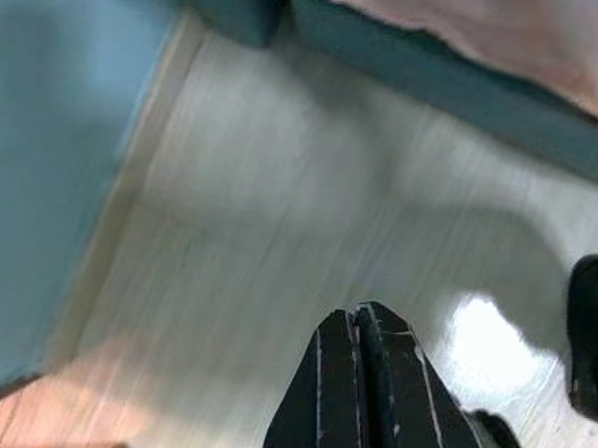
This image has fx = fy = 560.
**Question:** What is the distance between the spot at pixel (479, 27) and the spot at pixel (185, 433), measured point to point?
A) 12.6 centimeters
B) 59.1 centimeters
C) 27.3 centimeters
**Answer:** B) 59.1 centimeters

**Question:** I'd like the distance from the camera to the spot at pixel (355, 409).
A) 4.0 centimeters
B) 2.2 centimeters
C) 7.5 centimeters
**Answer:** C) 7.5 centimeters

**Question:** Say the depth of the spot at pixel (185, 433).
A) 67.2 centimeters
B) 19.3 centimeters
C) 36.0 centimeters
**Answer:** A) 67.2 centimeters

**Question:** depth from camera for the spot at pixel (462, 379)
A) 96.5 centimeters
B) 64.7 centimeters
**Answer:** B) 64.7 centimeters

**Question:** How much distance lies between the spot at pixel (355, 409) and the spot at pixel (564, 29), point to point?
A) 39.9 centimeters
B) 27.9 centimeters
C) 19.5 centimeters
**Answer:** C) 19.5 centimeters

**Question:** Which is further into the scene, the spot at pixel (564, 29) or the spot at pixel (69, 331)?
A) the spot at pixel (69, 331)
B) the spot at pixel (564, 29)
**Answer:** A) the spot at pixel (69, 331)

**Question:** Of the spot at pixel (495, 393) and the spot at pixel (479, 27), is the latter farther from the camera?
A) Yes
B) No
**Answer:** B) No

